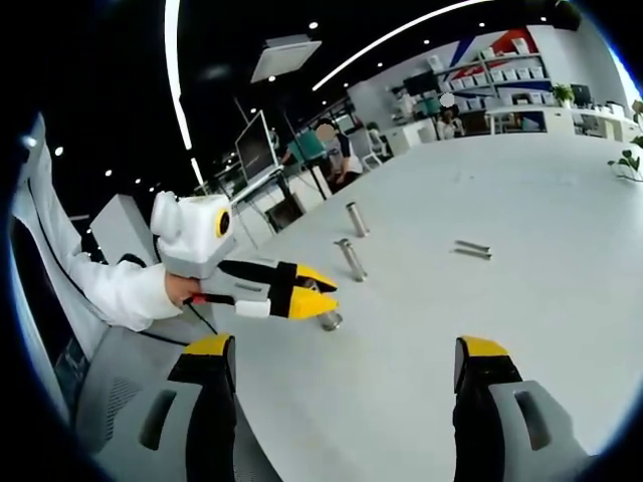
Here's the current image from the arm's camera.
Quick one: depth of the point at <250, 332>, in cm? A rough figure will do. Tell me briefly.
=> From the lens, the point at <250, 332> is about 29 cm away.
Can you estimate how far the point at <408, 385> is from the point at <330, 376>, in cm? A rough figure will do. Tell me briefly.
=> The 3D distance between the point at <330, 376> and the point at <408, 385> comes to 8 cm.
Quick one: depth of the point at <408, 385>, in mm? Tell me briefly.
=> From the lens, the point at <408, 385> is about 140 mm away.
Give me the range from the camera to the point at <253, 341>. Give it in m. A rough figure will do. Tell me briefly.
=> The estimated depth of the point at <253, 341> from the camera is 0.27 m.
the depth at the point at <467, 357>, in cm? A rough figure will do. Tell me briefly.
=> The point at <467, 357> appears at a camera distance of 8 cm.
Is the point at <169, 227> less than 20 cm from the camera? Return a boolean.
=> True
